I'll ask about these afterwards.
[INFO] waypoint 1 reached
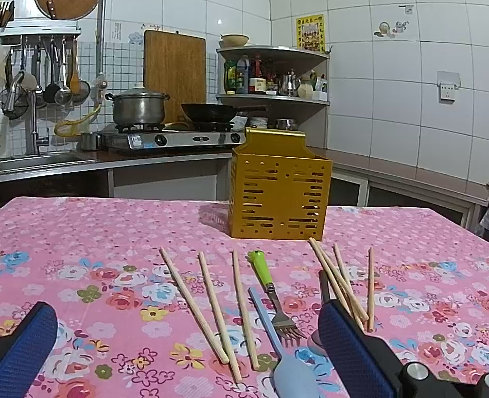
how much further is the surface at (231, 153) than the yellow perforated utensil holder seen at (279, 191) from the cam 3.3 ft.
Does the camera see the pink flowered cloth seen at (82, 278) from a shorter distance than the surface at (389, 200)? Yes.
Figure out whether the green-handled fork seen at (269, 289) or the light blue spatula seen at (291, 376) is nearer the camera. The light blue spatula.
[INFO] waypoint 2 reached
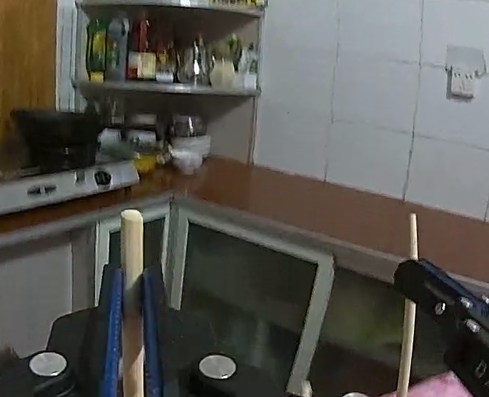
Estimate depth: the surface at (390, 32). 5.0 ft.
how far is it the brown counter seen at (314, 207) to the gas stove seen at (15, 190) 2.9 ft.
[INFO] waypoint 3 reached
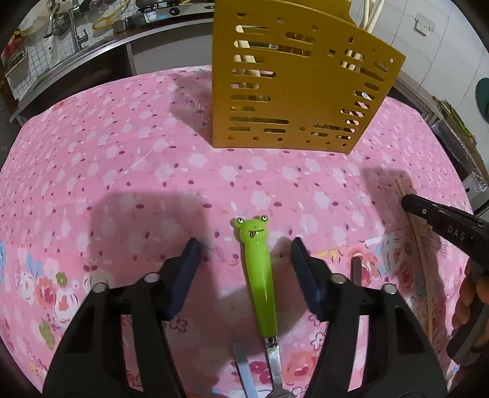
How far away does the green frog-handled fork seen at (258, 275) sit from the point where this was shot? 0.4 ft.
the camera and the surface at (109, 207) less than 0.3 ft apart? No.
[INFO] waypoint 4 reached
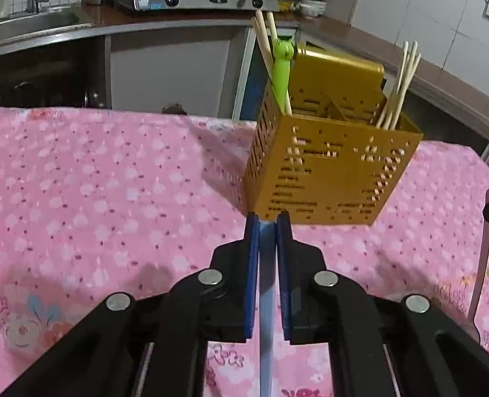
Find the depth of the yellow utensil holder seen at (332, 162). 0.9 ft.
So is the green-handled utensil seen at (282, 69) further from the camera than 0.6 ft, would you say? Yes.
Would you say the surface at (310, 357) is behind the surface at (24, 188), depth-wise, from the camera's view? No.
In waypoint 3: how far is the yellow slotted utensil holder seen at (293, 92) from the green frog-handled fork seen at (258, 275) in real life 0.4 ft.
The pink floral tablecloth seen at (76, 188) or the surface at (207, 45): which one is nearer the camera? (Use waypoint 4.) The pink floral tablecloth seen at (76, 188).
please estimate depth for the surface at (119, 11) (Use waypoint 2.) 5.3 ft.
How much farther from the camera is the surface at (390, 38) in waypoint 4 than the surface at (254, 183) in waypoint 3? 4.1 ft.
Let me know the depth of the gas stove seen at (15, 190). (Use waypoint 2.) 3.3 ft.
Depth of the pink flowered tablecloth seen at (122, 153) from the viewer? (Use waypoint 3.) 0.5 ft.
